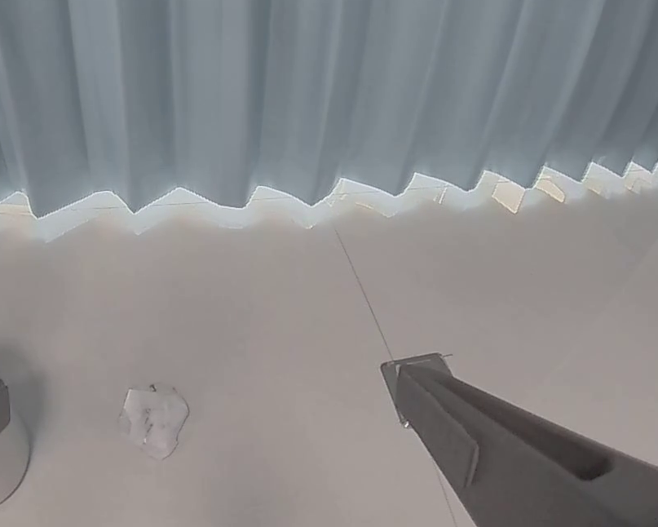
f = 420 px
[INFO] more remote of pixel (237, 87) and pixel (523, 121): pixel (523, 121)
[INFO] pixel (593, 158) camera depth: 116.4 cm
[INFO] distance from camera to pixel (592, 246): 101.9 cm
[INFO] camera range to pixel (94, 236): 81.0 cm
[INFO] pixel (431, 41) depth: 79.8 cm
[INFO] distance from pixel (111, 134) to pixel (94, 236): 22.8 cm
